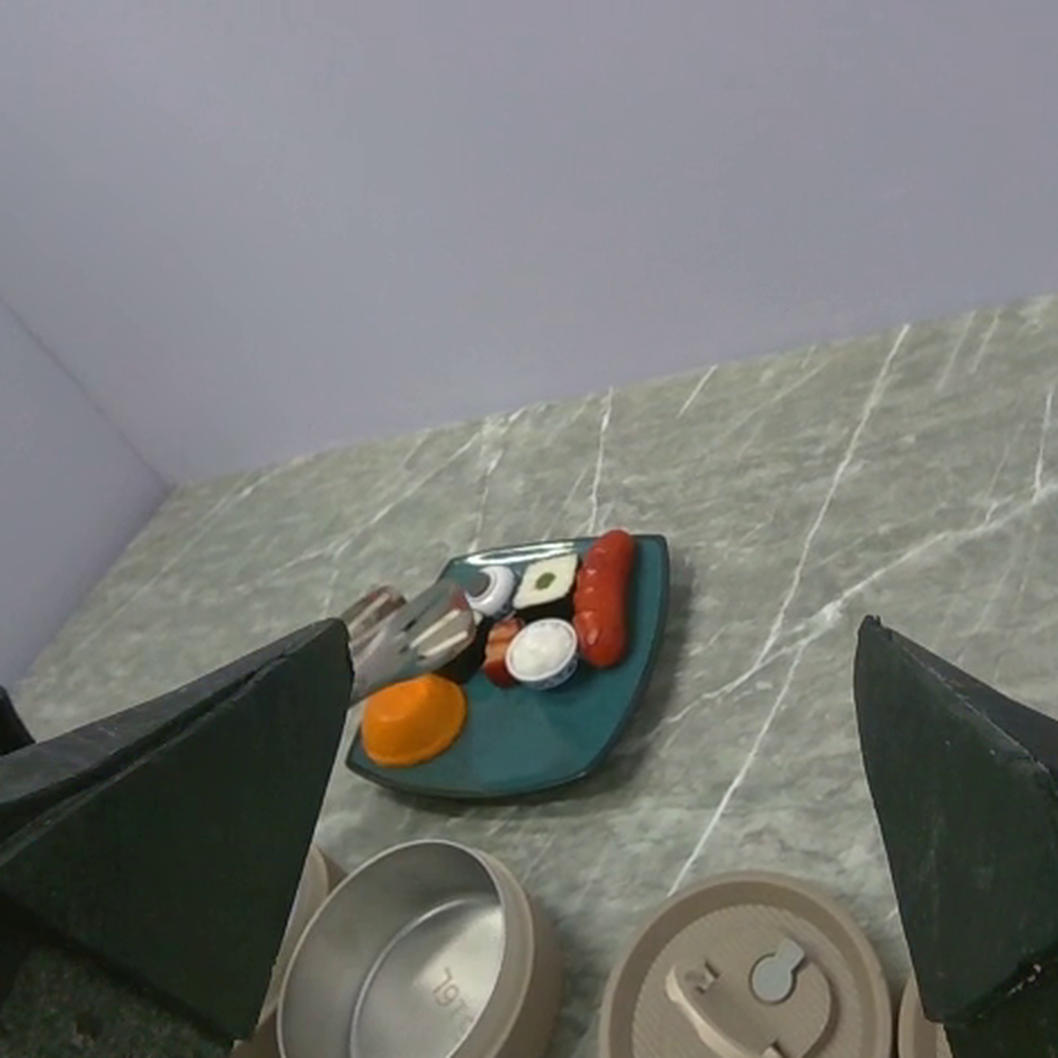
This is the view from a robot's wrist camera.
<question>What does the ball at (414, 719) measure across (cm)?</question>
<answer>Around 6.2 centimetres</answer>
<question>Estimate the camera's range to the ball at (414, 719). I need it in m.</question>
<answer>Around 0.497 metres</answer>
